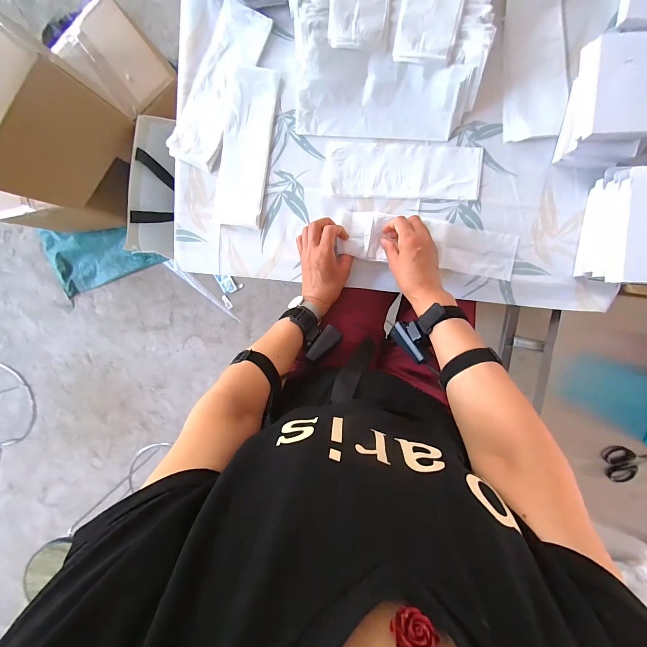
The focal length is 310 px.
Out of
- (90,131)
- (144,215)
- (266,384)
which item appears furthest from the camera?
(144,215)

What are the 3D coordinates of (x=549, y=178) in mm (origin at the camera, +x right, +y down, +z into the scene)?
(375, -240, 512)

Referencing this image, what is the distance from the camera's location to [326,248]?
1.592 ft

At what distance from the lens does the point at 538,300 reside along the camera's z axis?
1.739 feet

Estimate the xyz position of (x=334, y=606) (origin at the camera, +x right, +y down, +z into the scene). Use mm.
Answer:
(6, 147, 160)

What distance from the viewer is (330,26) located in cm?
44.2

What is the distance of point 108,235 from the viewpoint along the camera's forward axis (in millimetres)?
1125

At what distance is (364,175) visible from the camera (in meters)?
0.531

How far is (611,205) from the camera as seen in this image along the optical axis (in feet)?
1.491

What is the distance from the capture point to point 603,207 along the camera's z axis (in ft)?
1.542

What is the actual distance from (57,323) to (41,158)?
0.753 m

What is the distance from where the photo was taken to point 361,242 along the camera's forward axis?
1.737 feet

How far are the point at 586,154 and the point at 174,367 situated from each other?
49.91 inches

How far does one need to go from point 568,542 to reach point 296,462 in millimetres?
216

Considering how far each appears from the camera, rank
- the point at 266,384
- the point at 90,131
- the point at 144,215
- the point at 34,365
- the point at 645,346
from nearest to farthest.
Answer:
the point at 266,384 → the point at 645,346 → the point at 90,131 → the point at 144,215 → the point at 34,365

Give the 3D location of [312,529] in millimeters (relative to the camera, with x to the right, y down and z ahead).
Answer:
(-7, 130, 195)

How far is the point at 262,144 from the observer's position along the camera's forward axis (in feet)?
1.756

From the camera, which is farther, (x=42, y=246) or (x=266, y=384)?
(x=42, y=246)

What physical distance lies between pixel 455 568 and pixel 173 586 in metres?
0.166

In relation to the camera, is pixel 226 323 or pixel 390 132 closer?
pixel 390 132

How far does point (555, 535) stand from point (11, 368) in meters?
1.748

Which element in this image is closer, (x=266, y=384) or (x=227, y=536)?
(x=227, y=536)

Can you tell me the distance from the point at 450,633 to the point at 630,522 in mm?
776
